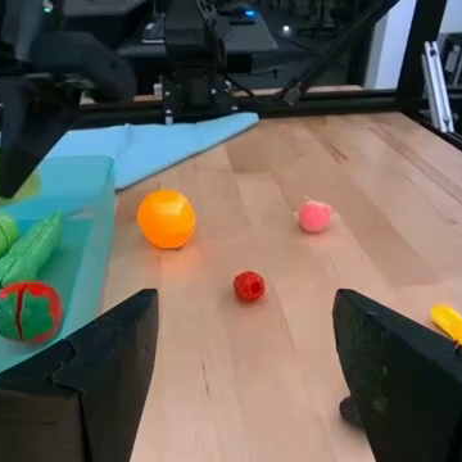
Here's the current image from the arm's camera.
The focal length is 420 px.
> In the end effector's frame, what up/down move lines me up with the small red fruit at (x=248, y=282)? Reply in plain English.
For the arm to point straight at the small red fruit at (x=248, y=282), its up/down shift in the gripper frame is 9.2 cm down.
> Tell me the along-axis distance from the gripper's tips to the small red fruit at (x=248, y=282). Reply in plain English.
In the gripper's forward direction, the gap from the tips to the small red fruit at (x=248, y=282) measures 20.0 cm.
